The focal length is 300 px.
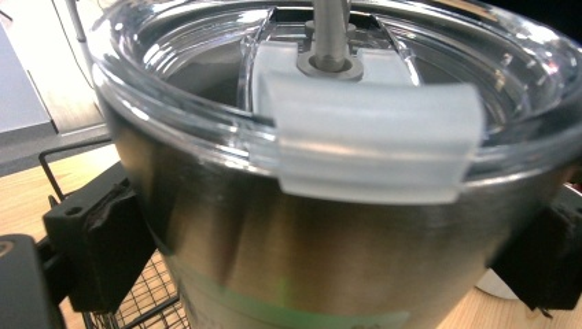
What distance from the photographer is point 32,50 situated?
4.590 ft

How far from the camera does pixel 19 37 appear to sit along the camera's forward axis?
1.345 m

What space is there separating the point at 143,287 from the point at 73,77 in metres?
1.751

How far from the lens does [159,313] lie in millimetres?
251

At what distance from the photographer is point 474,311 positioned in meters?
0.274

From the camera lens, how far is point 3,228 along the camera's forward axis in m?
0.311

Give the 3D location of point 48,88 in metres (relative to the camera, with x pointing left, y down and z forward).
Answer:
(1.240, -0.391, 1.511)

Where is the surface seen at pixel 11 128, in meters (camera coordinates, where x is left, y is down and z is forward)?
(1.300, -0.170, 1.377)

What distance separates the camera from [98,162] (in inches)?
15.90

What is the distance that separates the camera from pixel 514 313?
276mm

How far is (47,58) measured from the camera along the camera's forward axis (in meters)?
1.453

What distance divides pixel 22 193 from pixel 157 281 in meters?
0.220

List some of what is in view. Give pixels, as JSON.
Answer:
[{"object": "clear plastic lid", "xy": [323, 76]}]

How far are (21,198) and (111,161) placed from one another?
103 mm
